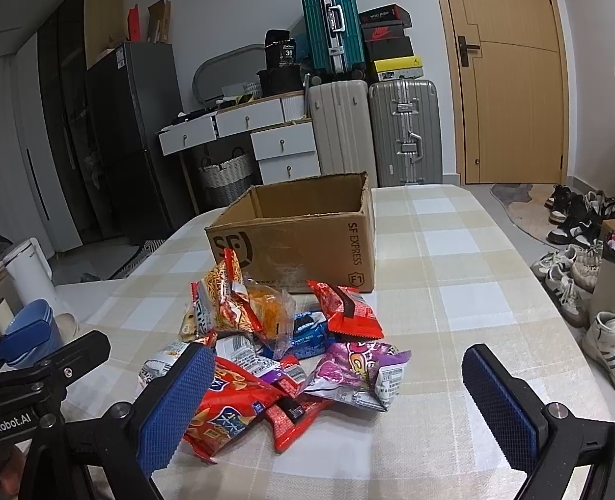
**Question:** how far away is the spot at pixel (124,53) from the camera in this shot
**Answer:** Maybe 1.446m.

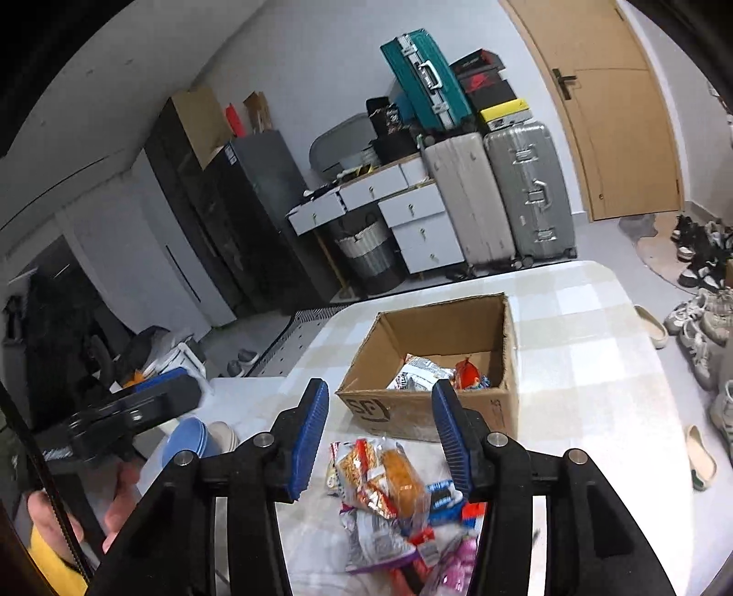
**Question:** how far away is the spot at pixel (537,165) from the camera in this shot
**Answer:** Maybe 1.143m.

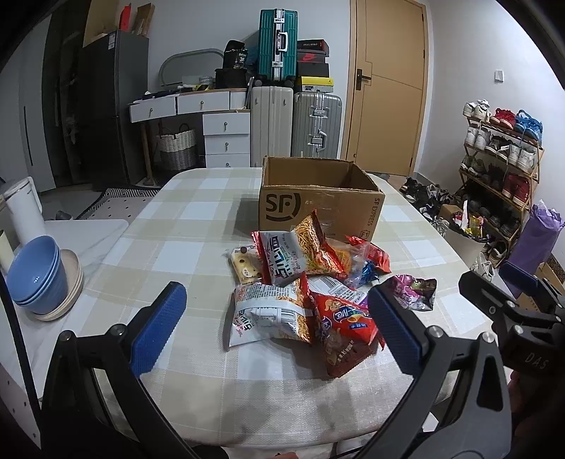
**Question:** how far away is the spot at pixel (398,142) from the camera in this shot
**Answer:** Maybe 2.306m.

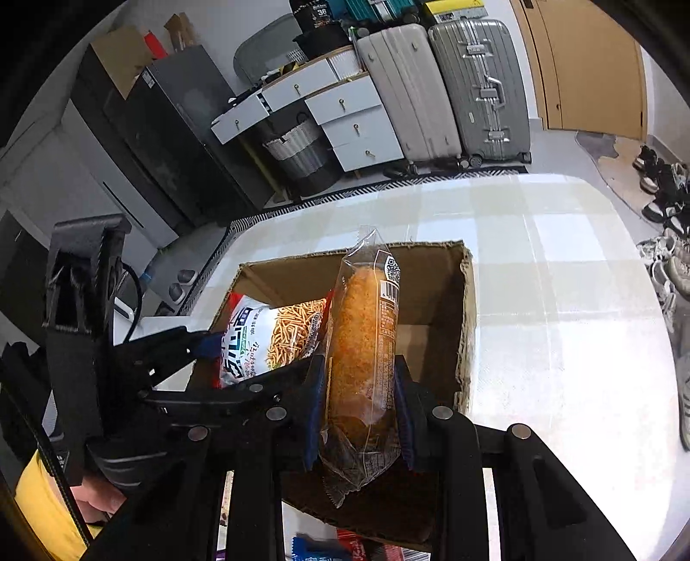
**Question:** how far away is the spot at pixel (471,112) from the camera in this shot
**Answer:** Maybe 0.966m.

